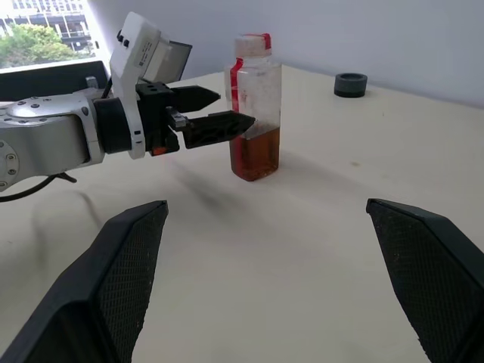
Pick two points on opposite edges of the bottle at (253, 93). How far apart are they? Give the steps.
True size: about 16.0 cm
Edge pixels: (253, 34), (253, 181)
Apparent size = 181 - 34 = 147 px
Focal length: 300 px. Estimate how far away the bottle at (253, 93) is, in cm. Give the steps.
Distance = focal length * true size / apparent size = 300 * 16.0 / 147 = 32.7 cm
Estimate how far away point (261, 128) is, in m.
0.333
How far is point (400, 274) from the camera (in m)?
0.083
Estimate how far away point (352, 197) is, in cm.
32.4
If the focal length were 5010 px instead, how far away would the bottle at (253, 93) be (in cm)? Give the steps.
Distance = focal length * true size / apparent size = 5010 * 16.0 / 147 = 545.3 cm
